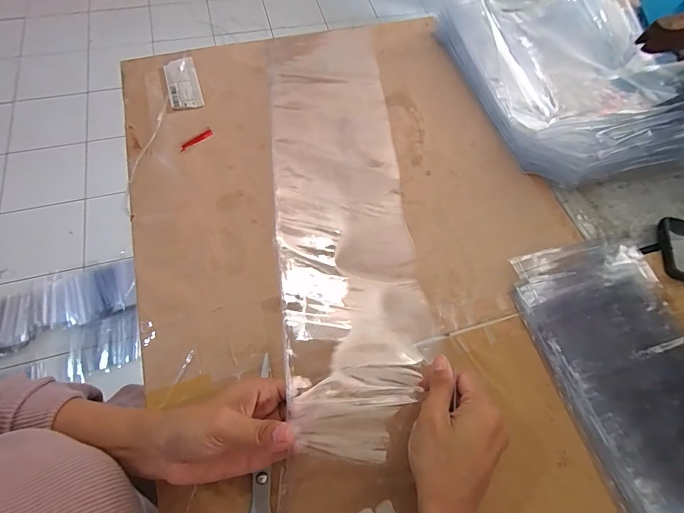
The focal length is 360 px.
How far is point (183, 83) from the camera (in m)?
0.467
